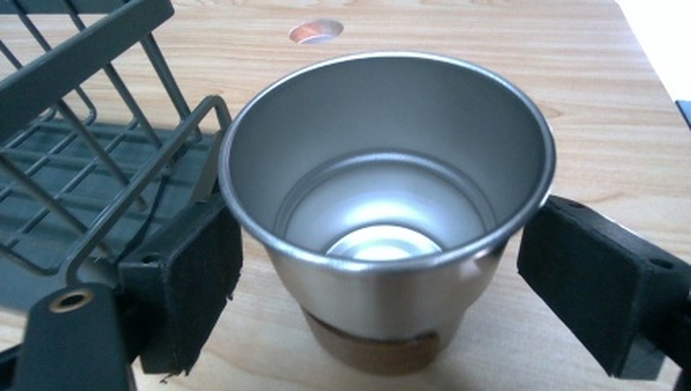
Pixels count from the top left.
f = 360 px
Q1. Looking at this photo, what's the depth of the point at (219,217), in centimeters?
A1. 7.8 centimeters

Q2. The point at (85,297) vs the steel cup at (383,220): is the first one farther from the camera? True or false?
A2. false

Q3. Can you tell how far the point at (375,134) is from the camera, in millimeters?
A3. 119 millimeters

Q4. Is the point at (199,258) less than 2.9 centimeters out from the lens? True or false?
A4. false

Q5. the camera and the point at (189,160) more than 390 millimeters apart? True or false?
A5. false

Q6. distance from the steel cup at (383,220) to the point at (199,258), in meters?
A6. 0.079 meters

